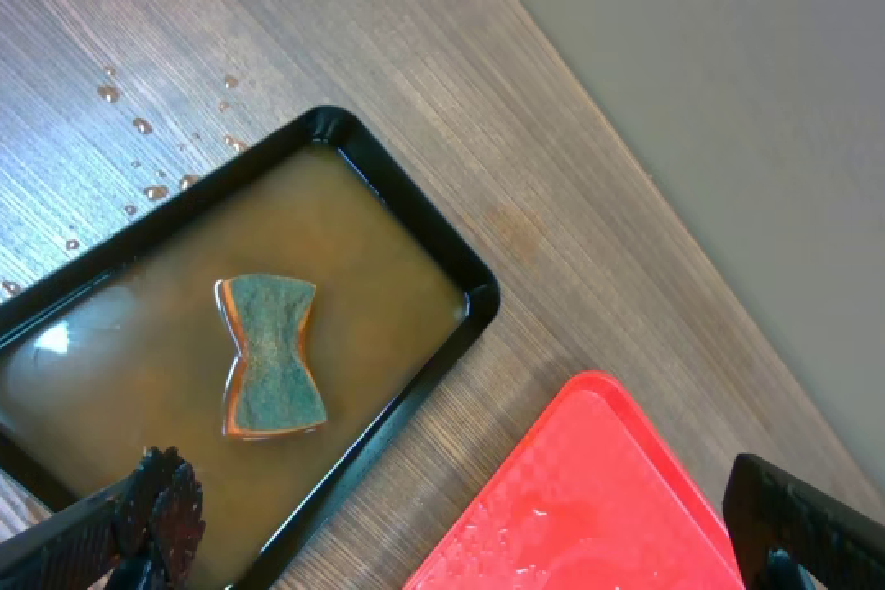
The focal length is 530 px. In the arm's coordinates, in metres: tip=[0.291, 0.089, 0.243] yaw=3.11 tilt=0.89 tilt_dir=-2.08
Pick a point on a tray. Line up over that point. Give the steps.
Tray: pixel (326, 125)
Spot straight below the gripper: (244, 467)
Error right in the image ≈ 0.024 m
Error up in the image ≈ 0.227 m
Image right, in the arm's axes = (cos(yaw), sin(yaw)) = (cos(3.11), sin(3.11)) = (-1.000, 0.032)
Image up, in the arm's axes = (-sin(yaw), cos(yaw)) = (-0.032, -1.000)
Move = error right × image right + error up × image up = 0.024 × (-1.000, 0.032) + 0.227 × (-0.032, -1.000) = (-0.031, -0.226) m
Target = tip + move = (0.291, 0.089) + (-0.031, -0.226) = (0.260, -0.137) m
Length of the move = √((-0.031)² + (-0.226)²) = 0.228 m
Lined up before moving (within 0.02 m)? 0.228 ≥ 0.02, so no
